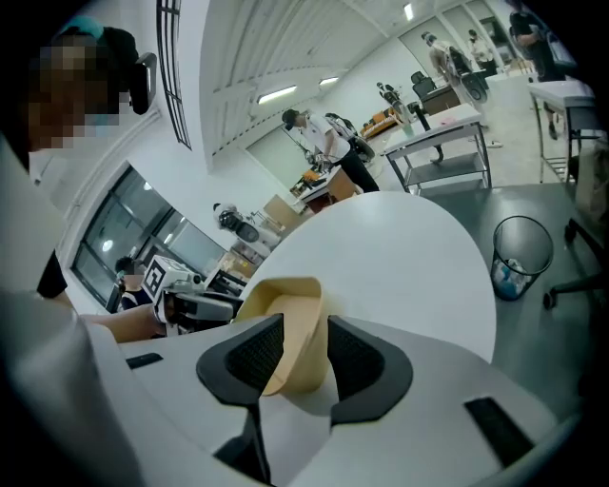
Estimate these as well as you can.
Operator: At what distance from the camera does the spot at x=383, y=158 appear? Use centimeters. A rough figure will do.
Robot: roughly 269 centimeters
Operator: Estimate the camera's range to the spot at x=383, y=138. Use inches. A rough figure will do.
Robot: roughly 139 inches
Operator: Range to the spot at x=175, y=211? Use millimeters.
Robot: roughly 2805 millimeters
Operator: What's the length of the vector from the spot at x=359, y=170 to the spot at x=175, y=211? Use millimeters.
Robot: roughly 4074 millimeters
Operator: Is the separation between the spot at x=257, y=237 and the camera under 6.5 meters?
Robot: yes
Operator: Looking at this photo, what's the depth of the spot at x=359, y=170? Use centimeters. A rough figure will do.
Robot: roughly 159 centimeters
